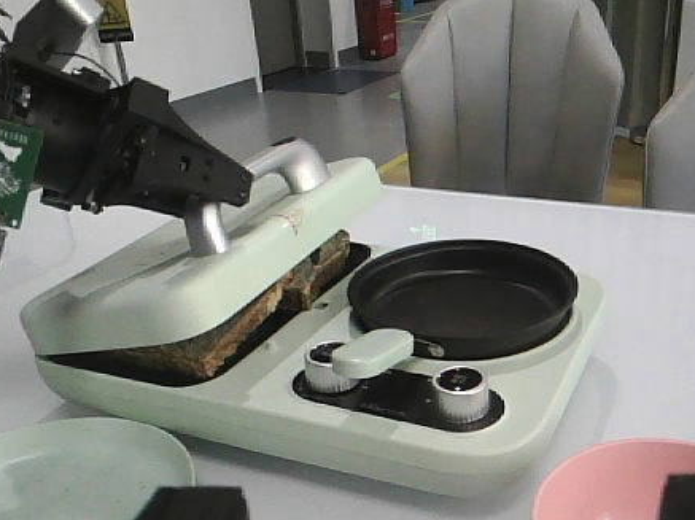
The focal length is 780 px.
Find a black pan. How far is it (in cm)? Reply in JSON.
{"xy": [474, 301], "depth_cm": 58.1}
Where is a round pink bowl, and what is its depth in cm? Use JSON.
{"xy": [597, 501], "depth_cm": 40.6}
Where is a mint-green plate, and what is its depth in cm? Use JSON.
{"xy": [32, 501], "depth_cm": 47.5}
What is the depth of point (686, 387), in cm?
57.1
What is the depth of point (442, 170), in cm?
182.2
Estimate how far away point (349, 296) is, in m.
0.546
